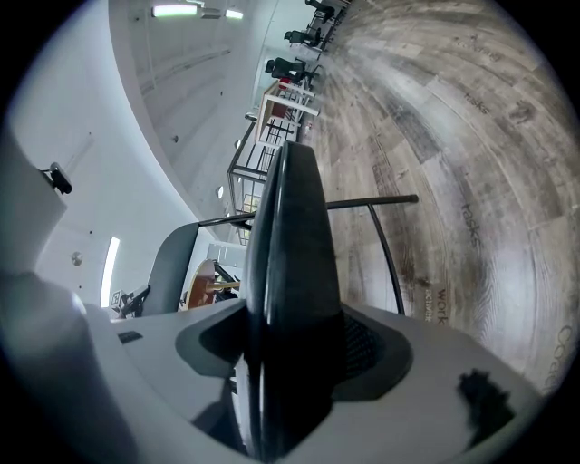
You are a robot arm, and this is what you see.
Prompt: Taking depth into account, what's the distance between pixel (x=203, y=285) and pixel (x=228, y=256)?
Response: 518.2cm

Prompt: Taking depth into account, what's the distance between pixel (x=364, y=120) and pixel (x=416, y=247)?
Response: 71.3cm

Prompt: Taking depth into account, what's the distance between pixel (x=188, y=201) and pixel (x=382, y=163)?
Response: 367.2cm

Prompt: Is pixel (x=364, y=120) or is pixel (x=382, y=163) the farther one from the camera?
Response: pixel (x=364, y=120)

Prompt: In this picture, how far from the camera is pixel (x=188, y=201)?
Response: 274.0cm

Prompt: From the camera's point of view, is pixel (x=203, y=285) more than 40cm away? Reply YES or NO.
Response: YES

